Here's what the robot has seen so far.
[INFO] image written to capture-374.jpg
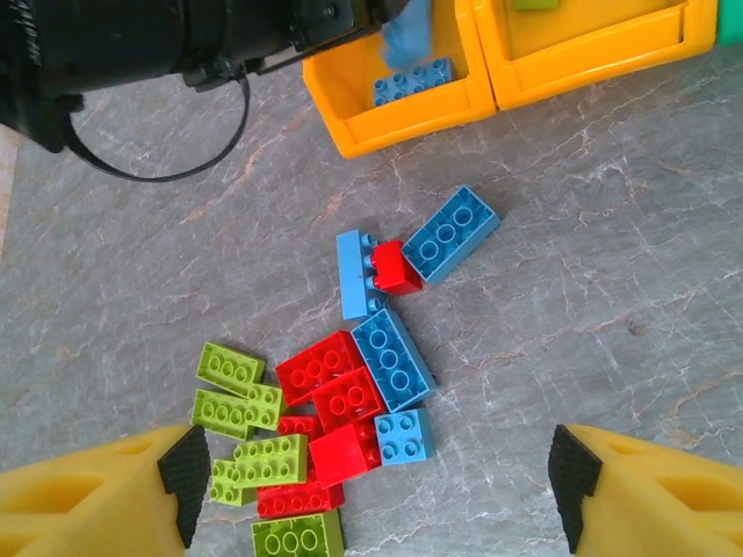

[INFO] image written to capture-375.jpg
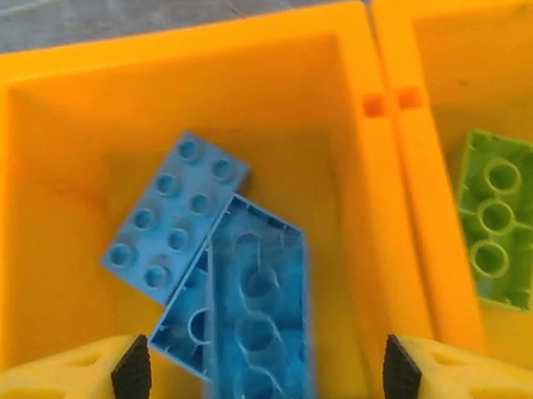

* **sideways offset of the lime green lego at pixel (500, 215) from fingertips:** right: 0.088 metres
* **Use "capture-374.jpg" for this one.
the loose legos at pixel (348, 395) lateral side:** left
